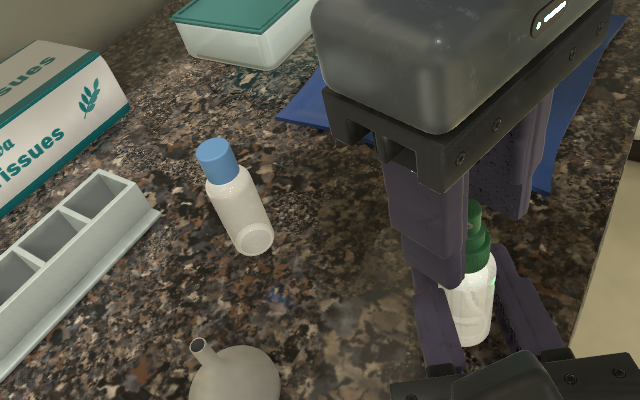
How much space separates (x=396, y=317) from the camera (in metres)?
0.314

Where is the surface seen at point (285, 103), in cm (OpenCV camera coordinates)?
(-3.5, -9.7, 49.7)

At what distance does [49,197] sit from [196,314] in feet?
0.740

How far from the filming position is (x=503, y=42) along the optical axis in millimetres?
127

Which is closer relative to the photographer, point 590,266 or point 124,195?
point 590,266

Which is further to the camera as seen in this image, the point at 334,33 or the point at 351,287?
the point at 351,287

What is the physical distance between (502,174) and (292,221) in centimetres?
19.6

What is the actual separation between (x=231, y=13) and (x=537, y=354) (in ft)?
1.535

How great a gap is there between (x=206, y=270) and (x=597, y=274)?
4.040 ft

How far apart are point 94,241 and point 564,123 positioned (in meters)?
0.382

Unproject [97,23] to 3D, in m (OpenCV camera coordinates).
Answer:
(-0.296, -0.234, 0.655)

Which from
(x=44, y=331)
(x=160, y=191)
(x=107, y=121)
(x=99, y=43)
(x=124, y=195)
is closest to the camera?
(x=44, y=331)

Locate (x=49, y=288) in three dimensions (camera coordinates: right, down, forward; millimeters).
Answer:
(-198, 65, 361)

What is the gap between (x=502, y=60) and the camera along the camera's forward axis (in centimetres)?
13.1

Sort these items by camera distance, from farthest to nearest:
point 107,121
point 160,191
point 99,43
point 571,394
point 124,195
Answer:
point 99,43, point 107,121, point 160,191, point 124,195, point 571,394

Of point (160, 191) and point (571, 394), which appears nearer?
point (571, 394)

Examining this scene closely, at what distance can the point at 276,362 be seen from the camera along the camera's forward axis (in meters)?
0.309

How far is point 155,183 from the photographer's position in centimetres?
45.2

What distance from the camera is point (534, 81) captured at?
153 mm

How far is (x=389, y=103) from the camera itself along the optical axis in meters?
0.136

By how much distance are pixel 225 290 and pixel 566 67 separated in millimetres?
265

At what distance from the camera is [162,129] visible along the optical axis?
1.667 ft

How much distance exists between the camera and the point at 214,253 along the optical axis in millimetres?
380
